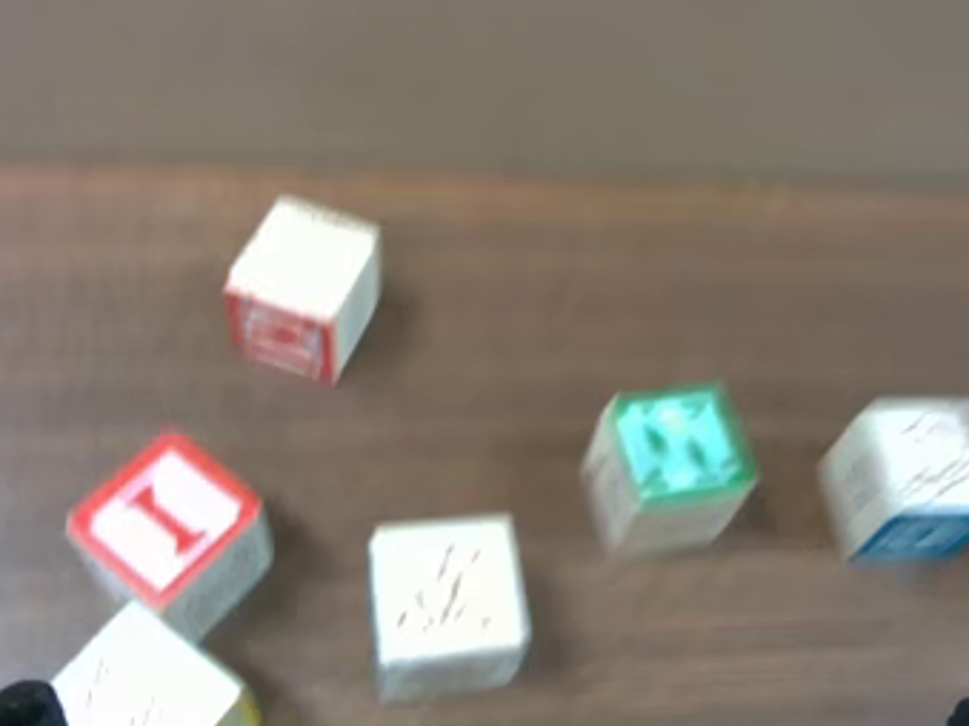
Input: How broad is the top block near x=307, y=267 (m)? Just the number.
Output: 0.039
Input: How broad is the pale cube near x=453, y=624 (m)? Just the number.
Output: 0.033
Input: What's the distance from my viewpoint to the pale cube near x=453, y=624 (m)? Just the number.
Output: 0.196
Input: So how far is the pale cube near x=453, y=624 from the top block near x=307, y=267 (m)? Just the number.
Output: 0.104
